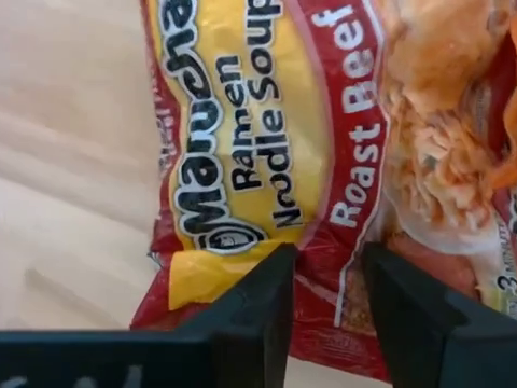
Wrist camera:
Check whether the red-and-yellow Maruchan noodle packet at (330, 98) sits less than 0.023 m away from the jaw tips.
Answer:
No.
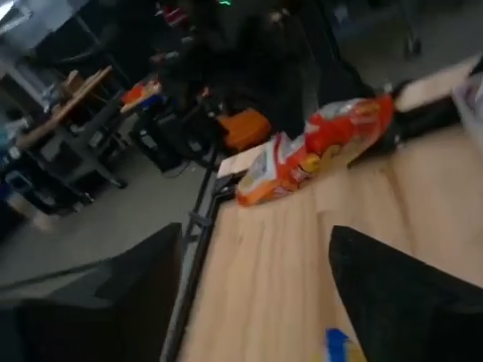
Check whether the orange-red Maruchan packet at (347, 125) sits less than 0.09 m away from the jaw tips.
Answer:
No.
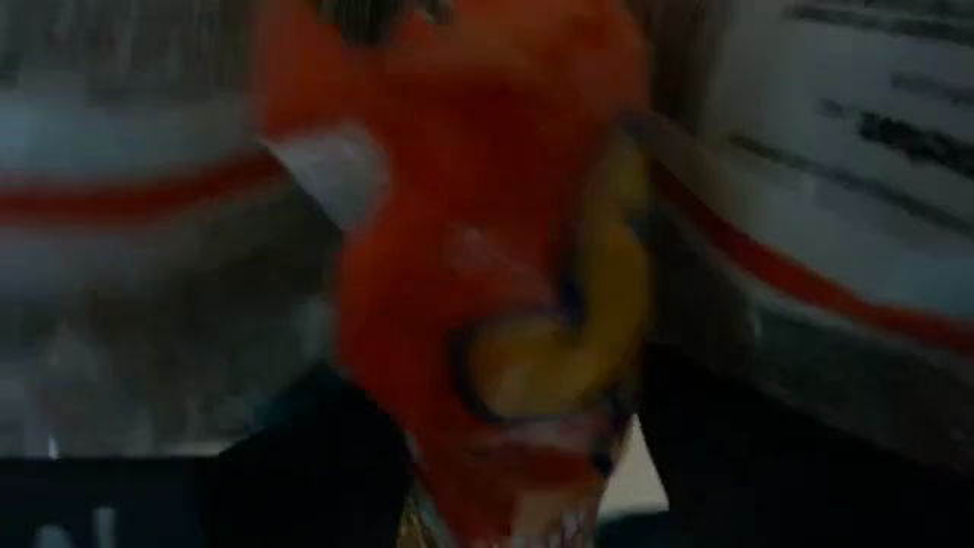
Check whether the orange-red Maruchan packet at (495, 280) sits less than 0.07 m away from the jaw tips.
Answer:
Yes.
